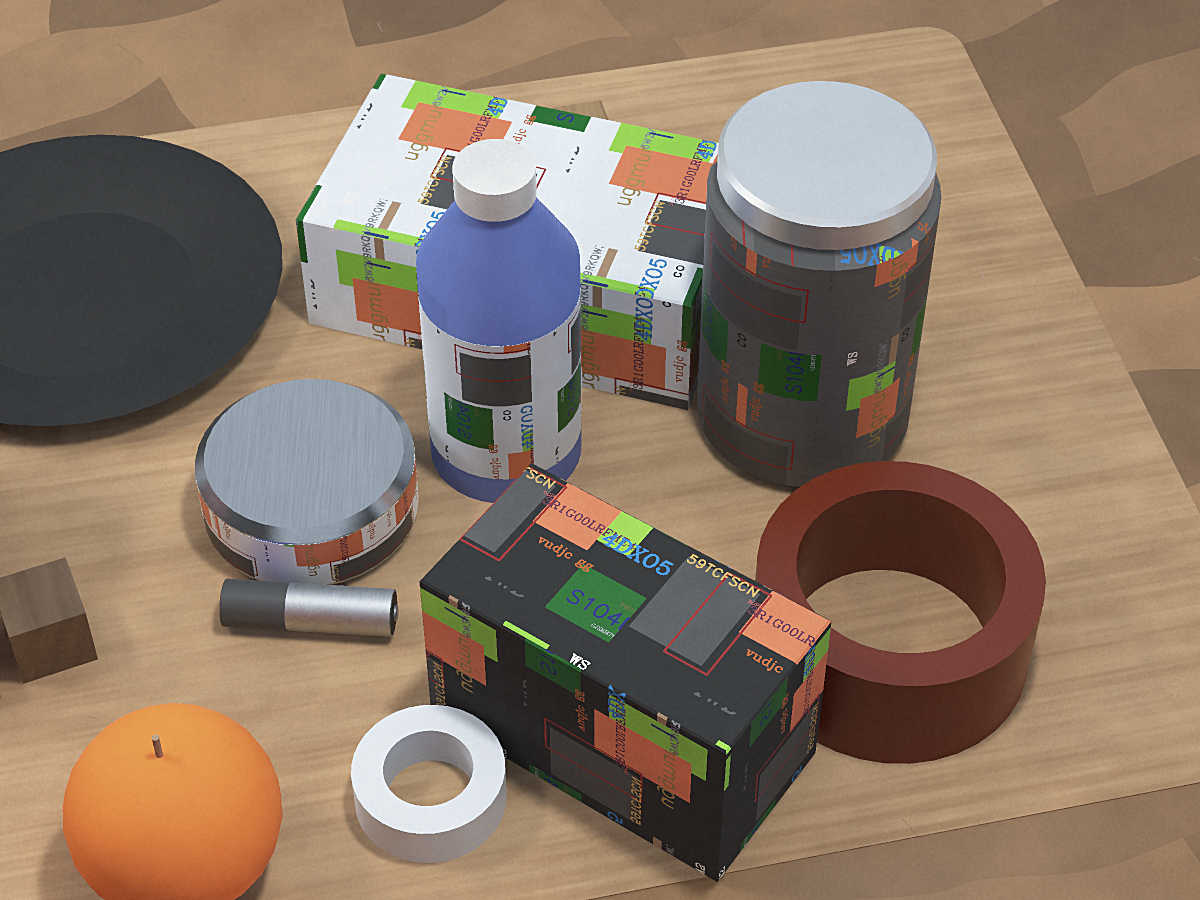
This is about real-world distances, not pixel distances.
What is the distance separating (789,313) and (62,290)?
33.5cm

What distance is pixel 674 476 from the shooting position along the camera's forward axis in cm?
95.6

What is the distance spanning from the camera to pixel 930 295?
102.5 centimetres

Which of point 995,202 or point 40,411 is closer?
point 40,411

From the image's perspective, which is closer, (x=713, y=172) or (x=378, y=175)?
(x=713, y=172)

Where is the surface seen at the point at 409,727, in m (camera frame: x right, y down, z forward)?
(-0.068, 0.100, 0.852)

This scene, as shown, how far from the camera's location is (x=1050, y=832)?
84.6cm

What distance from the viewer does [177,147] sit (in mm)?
1064

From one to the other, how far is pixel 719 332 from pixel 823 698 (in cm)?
15.1

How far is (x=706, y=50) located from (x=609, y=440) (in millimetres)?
255

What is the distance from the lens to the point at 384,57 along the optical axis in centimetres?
113.2

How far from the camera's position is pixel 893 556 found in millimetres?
918

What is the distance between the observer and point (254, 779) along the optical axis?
79.5cm

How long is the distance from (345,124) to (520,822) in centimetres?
38.9

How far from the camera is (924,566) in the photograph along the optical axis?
91.7cm

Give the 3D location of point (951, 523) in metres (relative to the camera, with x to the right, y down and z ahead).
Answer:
(0.132, 0.028, 0.892)

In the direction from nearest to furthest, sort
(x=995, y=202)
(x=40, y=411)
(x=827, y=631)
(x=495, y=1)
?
(x=827, y=631) < (x=40, y=411) < (x=995, y=202) < (x=495, y=1)
